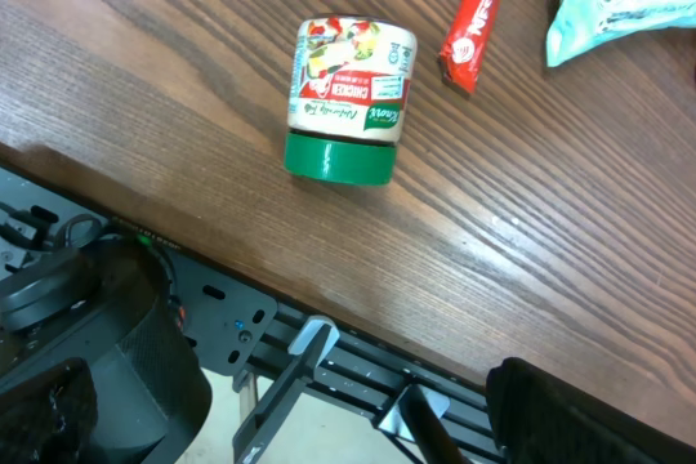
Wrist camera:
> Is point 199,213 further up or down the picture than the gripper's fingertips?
Up
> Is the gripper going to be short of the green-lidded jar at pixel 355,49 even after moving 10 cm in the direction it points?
Yes
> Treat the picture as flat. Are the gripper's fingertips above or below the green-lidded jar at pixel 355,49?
Below
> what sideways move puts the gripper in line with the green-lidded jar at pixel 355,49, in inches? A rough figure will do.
1 in to the right
